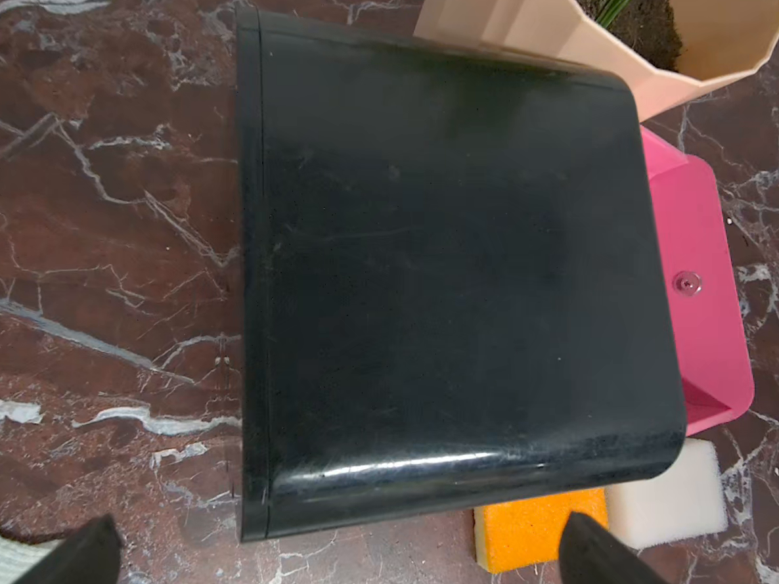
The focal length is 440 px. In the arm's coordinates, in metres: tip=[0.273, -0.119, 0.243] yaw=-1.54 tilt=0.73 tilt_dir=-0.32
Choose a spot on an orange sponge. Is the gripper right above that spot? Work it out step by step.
Orange sponge: at (517, 527)
Going straight down, the gripper lands at: (291, 490)
Error right in the picture ≈ 0.209 m
Error up in the picture ≈ -0.067 m
Picture right, in the arm's axes = (cos(yaw), sin(yaw)) = (cos(-1.54), sin(-1.54)) = (0.031, -1.000)
Picture up, in the arm's axes = (-sin(yaw), cos(yaw)) = (1.000, 0.031)
Move = error right × picture right + error up × picture up = 0.209 × (0.031, -1.000) + (-0.067) × (1.000, 0.031) = (-0.061, -0.211) m
Target = tip + move = (0.273, -0.119) + (-0.061, -0.211) = (0.212, -0.330) m
Length of the move = √((-0.061)² + (-0.211)²) = 0.220 m
Lined up (within 0.02 m)? 0.220 ≥ 0.02, so no
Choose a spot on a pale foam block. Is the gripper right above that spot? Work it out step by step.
Pale foam block: at (670, 508)
Going straight down, the gripper lands at: (291, 490)
Error right in the picture ≈ 0.356 m
Error up in the picture ≈ -0.063 m
Picture right, in the arm's axes = (cos(yaw), sin(yaw)) = (cos(-1.54), sin(-1.54)) = (0.031, -1.000)
Picture up, in the arm's axes = (-sin(yaw), cos(yaw)) = (1.000, 0.031)
Move = error right × picture right + error up × picture up = 0.356 × (0.031, -1.000) + (-0.063) × (1.000, 0.031) = (-0.052, -0.358) m
Target = tip + move = (0.273, -0.119) + (-0.052, -0.358) = (0.221, -0.477) m
Length of the move = √((-0.052)² + (-0.358)²) = 0.362 m
Lined up (within 0.02 m)? 0.362 ≥ 0.02, so no
